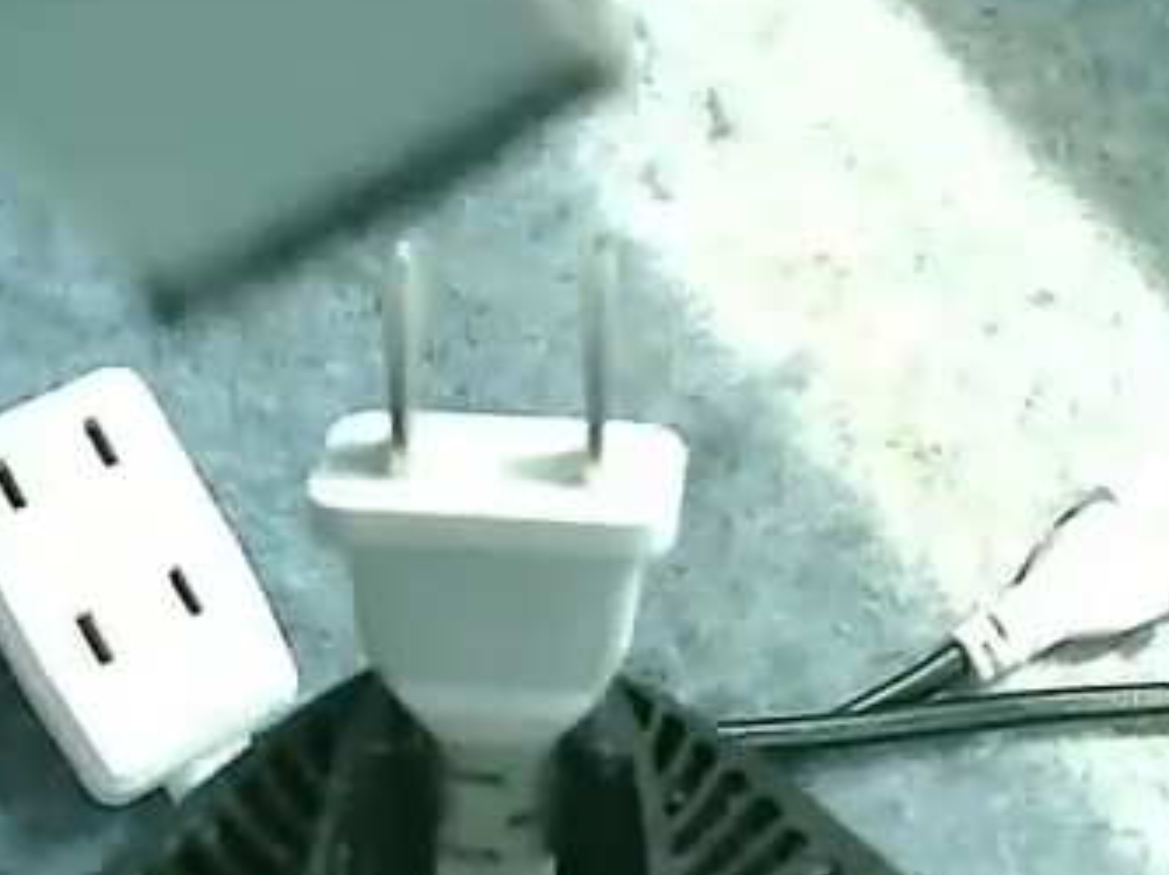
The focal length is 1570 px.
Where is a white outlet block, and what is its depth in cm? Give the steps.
Location: (106, 579)
Edges: (0, 650), (226, 525)
Apparent size = sqrt((226 - 0)^2 + (650 - 525)^2) = 258 px
Actual size ≈ 3.0 cm
Depth = focal length * actual size / apparent size = 1570 * 3.0 / 258 = 18.3 cm
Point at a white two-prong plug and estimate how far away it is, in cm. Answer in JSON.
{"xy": [495, 537], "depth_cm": 9.5}
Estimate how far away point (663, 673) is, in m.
0.227
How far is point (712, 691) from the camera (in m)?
0.228
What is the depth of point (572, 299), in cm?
24.3
